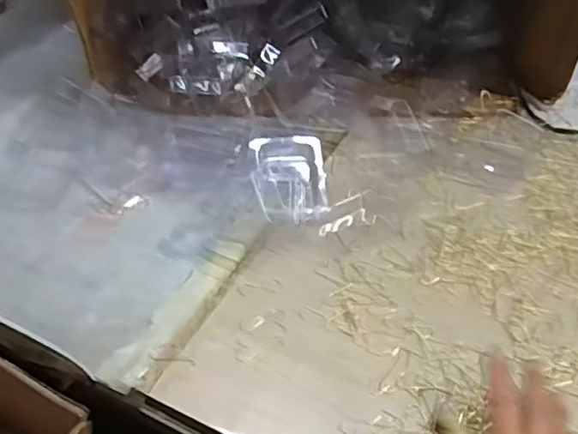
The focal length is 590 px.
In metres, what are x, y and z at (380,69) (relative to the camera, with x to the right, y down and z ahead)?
(0.115, -0.187, 0.752)

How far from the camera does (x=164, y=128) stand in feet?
2.227

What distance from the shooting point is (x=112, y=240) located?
584mm

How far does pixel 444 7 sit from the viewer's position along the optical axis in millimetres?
756

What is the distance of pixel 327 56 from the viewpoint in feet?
2.400

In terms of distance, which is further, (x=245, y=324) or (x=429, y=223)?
(x=429, y=223)

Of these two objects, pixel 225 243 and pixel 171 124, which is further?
pixel 171 124

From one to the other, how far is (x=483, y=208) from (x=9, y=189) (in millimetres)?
505

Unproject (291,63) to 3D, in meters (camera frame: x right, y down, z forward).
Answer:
(0.003, -0.184, 0.716)

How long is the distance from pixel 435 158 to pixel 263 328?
0.990ft

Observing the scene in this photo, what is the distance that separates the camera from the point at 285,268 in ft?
1.836

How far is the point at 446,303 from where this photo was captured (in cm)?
52.8

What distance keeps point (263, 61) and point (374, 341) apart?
0.376 metres

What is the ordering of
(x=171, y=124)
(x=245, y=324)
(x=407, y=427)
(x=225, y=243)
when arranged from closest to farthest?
1. (x=407, y=427)
2. (x=245, y=324)
3. (x=225, y=243)
4. (x=171, y=124)

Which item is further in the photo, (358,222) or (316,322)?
(358,222)

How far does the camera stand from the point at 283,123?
2.171 feet

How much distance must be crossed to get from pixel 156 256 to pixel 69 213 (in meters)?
0.115

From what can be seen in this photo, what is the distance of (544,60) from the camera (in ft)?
2.379

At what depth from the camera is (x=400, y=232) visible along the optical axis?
596 millimetres

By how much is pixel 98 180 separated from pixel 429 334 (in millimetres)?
379

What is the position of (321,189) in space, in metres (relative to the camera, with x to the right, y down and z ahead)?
(0.033, -0.028, 0.611)

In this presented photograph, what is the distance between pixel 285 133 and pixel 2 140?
342mm

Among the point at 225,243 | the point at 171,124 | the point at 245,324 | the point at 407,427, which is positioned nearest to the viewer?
the point at 407,427
